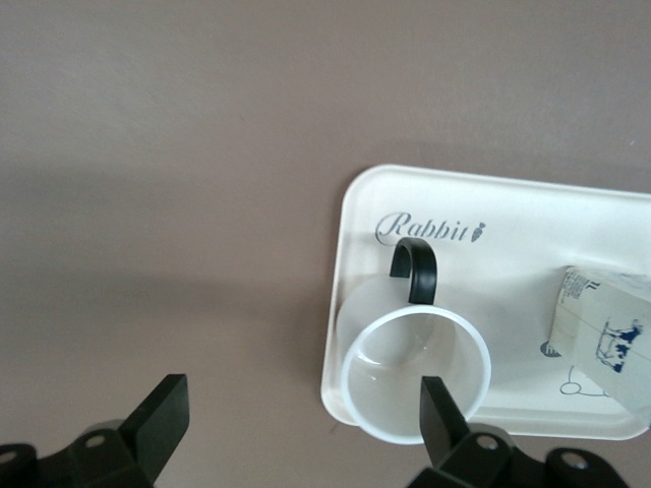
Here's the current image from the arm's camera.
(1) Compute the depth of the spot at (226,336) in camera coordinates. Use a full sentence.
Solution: The distance from the camera to the spot at (226,336) is 32.6 cm.
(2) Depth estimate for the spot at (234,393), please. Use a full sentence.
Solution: The spot at (234,393) has a depth from the camera of 33.8 cm.
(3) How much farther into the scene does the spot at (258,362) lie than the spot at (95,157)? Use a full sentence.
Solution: From the camera, the spot at (258,362) is more distant than the spot at (95,157) by 4.4 cm.
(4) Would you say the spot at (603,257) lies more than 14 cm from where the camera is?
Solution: yes
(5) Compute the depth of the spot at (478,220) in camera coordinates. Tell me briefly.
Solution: The depth of the spot at (478,220) is 31.2 cm.
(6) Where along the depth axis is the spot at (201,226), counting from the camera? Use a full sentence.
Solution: The spot at (201,226) appears at a camera distance of 30.4 cm.
